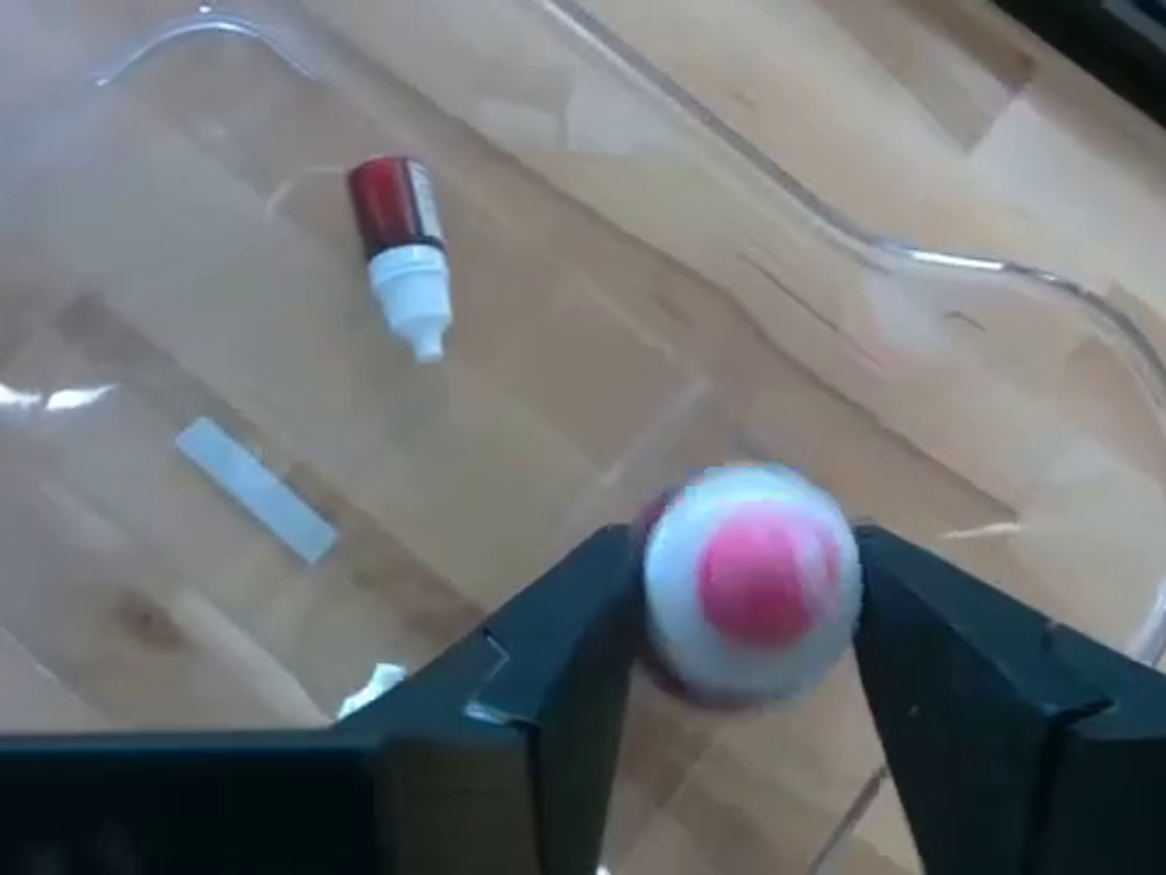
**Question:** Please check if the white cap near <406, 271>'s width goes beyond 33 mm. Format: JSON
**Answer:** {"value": false}

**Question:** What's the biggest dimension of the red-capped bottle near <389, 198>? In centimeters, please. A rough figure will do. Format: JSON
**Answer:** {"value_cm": 5}

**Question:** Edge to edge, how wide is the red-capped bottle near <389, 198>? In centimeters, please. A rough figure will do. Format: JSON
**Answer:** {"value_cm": 2}

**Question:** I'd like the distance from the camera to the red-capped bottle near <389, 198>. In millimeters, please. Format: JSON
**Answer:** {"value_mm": 193}

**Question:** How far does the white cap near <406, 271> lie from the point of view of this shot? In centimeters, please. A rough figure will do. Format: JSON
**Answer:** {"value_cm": 19}

